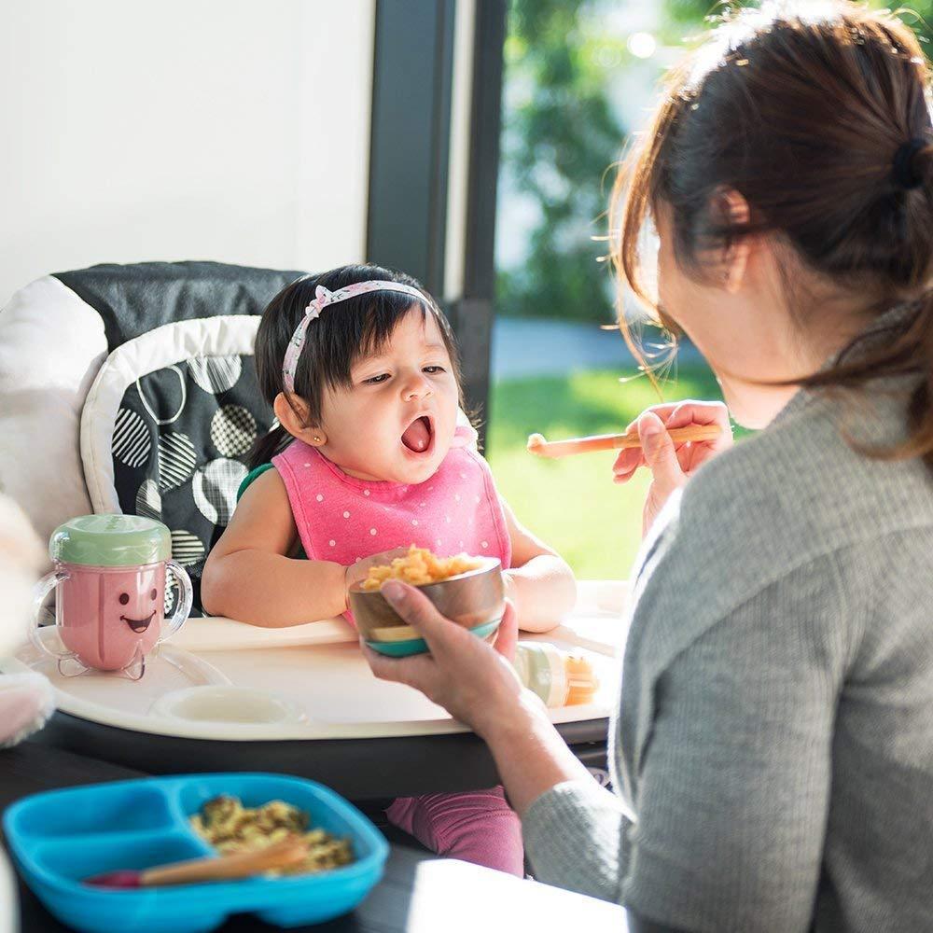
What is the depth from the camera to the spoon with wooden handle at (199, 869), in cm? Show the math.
Edges: (87, 885), (307, 841)
Real span across the line of sight ~ 13.1 cm
Apparent span = sqrt((307 - 87)**2 + (885 - 841)**2) = 224 px
Focal length ~ 1250 px
Depth = focal length * real span / apparent span = 1250 * 13.1 / 224 = 73.1 cm
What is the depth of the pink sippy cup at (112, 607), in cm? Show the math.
Edges: (112, 513), (112, 673)
Real span across the line of sight ~ 15.5 cm
Apparent span = 673 - 513 = 160 px
Depth = focal length * real span / apparent span = 1250 * 15.5 / 160 = 121.1 cm
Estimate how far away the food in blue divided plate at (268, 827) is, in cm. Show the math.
Edges: (194, 829), (351, 845)
Real span across the line of sight ~ 10.1 cm
Apparent span = sqrt((351 - 194)**2 + (845 - 829)**2) = 158 px
Depth = focal length * real span / apparent span = 1250 * 10.1 / 158 = 79.9 cm
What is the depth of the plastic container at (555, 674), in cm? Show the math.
Edges: (518, 674), (596, 674)
Real span across the line of sight ~ 7.8 cm
Apparent span = 596 - 518 = 78 px
Depth = focal length * real span / apparent span = 1250 * 7.8 / 78 = 125.0 cm
